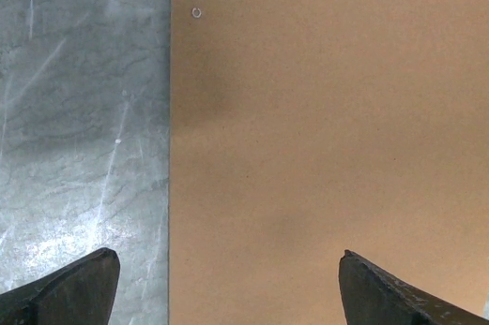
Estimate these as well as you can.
The gripper's remaining advance to be level with the brown backing board located at (361,89) is 141mm.
Seen from the wrist camera, the brown backing board located at (361,89) is offset from the fingertips by 80mm right.
